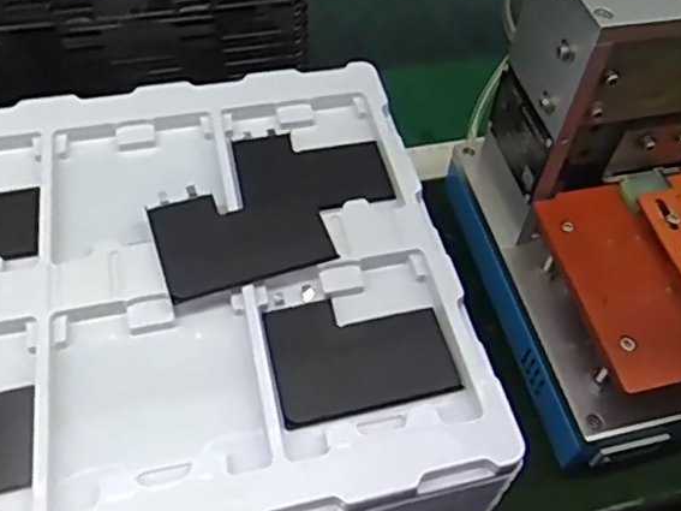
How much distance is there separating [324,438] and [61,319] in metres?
0.14

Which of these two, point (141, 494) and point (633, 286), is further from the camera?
point (633, 286)

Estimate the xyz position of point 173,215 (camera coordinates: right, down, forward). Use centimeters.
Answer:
(-9.1, -2.2, 37.8)

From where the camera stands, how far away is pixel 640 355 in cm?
38.5

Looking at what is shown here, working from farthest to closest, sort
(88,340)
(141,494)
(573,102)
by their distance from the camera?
(573,102) → (88,340) → (141,494)

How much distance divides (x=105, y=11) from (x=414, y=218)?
0.770 ft

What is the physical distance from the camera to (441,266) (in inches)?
14.59

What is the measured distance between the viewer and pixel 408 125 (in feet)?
2.09

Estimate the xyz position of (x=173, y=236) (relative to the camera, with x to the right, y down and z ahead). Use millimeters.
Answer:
(-88, -11, 367)

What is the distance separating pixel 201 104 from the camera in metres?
0.43

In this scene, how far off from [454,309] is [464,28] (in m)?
0.49

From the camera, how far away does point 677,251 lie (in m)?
0.41

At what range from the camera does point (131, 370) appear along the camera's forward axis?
13.38 inches

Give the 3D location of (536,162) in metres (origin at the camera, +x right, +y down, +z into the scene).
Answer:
(0.124, -0.059, 0.430)

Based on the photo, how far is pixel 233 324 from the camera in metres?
0.35

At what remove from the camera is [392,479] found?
0.31 meters

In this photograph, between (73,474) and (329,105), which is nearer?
(73,474)

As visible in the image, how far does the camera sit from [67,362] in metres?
0.34

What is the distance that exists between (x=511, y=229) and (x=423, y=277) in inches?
5.86

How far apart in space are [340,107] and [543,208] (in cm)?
14.8

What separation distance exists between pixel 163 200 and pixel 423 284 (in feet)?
0.50

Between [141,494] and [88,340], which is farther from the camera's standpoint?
[88,340]

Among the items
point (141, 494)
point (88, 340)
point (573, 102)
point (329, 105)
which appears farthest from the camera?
point (329, 105)
